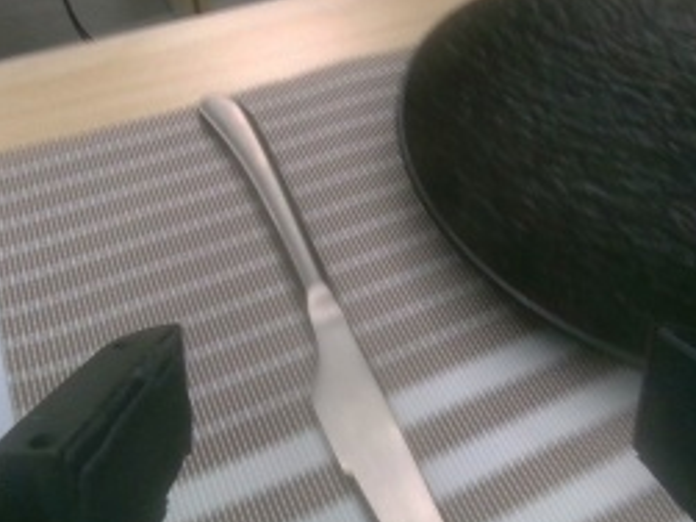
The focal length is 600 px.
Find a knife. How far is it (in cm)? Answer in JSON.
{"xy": [370, 448], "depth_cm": 17.3}
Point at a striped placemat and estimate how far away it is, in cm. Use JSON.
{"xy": [131, 245], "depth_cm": 21.0}
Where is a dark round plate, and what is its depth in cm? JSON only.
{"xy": [675, 156], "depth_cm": 22.8}
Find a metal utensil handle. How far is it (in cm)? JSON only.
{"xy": [223, 112], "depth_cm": 24.1}
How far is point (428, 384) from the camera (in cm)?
18.5
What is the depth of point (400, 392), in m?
0.183
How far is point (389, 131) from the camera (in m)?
0.246
